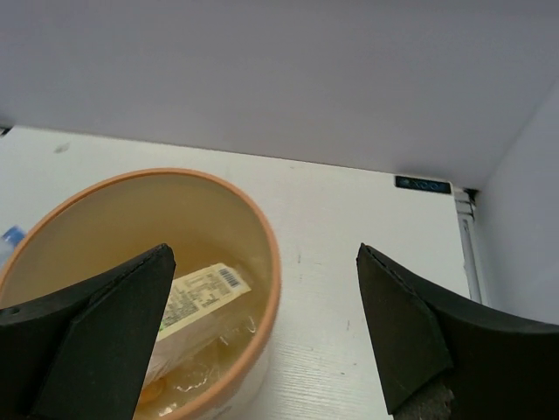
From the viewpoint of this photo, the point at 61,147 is 74.3 centimeters away.
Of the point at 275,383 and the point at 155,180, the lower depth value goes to the point at 155,180.
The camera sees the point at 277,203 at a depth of 64.6 centimeters.
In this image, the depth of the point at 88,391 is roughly 8.3 centimeters.
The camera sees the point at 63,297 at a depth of 8.6 centimeters.
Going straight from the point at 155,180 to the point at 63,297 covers 29.2 centimeters.
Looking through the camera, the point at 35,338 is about 6.5 centimeters away.
